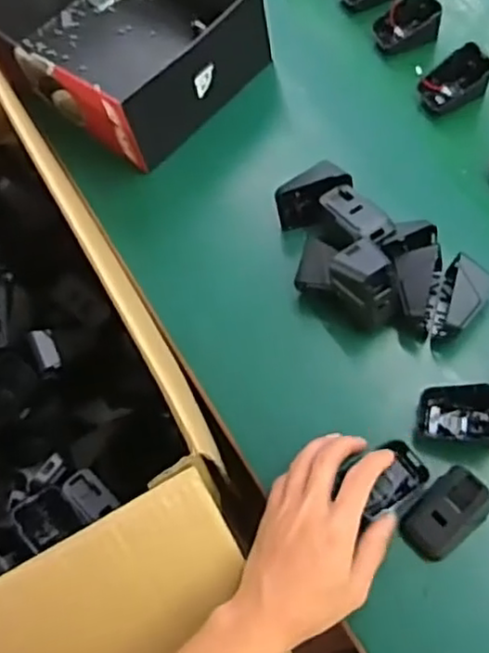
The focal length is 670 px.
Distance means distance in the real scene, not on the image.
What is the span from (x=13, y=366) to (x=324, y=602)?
0.396 metres

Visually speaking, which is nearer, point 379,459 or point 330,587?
point 330,587

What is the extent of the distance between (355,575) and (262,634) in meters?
0.072

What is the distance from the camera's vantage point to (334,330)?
56.1cm

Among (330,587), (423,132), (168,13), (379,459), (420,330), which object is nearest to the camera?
(330,587)

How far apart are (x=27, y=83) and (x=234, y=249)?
249 millimetres

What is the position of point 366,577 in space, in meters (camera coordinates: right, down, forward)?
(0.082, 0.169, 0.433)

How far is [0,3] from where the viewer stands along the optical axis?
0.727 meters

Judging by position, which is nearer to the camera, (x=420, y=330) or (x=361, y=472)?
(x=361, y=472)

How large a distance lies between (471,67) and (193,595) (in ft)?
1.767

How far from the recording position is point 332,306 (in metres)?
0.566

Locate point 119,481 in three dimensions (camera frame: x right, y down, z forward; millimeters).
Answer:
(-108, 137, 589)

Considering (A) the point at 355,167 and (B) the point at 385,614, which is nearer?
(B) the point at 385,614

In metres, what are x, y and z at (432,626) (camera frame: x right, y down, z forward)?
(0.134, 0.213, 0.449)

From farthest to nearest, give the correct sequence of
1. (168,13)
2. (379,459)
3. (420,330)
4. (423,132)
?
(168,13), (423,132), (420,330), (379,459)

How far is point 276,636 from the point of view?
1.337 feet

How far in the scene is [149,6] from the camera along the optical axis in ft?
2.528

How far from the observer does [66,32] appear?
0.767 metres

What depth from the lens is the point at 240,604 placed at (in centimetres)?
42.5

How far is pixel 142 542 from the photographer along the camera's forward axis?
1.453 ft

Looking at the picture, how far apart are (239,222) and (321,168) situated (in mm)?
138

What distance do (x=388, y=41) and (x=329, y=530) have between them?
510mm

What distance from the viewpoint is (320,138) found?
77.0cm
